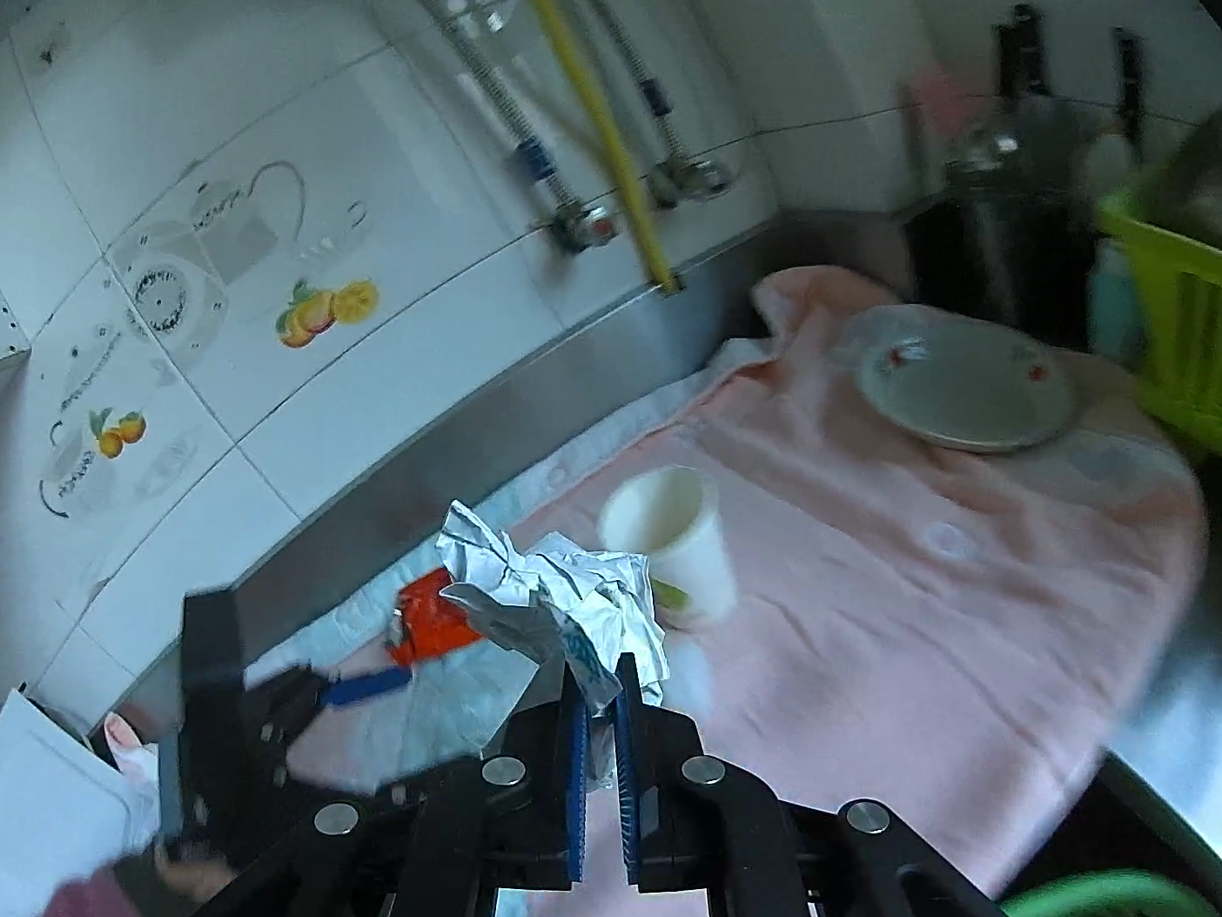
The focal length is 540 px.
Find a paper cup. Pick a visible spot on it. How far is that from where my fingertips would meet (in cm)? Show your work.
Where the fingertips would meet: pixel (596, 680), depth ≈ 12.9 cm
Paper cup: pixel (663, 516), depth ≈ 33.6 cm
Forward = object depth - fingertip depth = 33.6 - 12.9 = 20.7 cm
Right of the fingertips ≈ 4.4 cm
Down from the fingertips ≈ -4.7 cm
Distance = √(forward² + right² + down²) = √(20.7² + 4.4² + (-4.7)²) = 21.7 cm
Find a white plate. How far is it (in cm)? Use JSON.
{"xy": [963, 382], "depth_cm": 35.3}
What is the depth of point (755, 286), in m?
0.50
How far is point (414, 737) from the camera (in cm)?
37.4
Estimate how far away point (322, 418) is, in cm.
45.5
